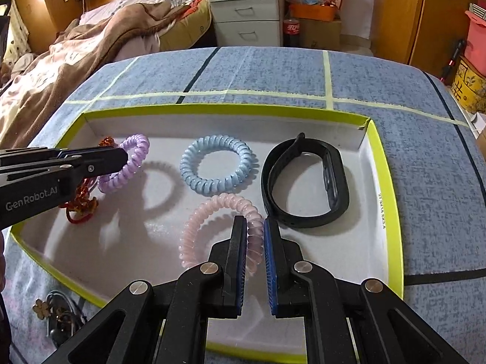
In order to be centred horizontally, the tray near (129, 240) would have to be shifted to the right.
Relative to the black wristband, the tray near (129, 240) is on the left in the image.
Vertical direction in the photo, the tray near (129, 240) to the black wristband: up.
